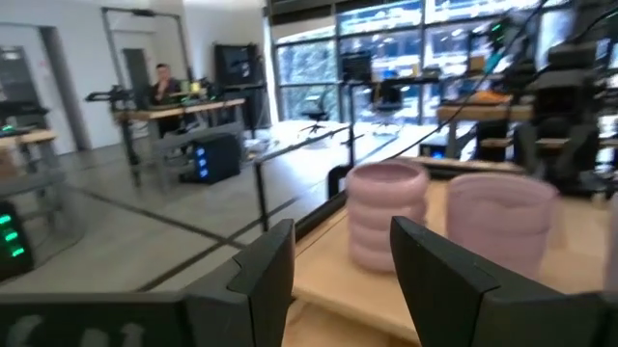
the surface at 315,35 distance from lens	442 centimeters
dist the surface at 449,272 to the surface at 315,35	481 centimeters
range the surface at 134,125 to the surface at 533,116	322 centimeters
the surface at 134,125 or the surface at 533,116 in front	The surface at 533,116
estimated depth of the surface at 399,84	346 centimeters
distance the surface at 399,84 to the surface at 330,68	129 centimeters
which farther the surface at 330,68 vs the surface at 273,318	The surface at 330,68
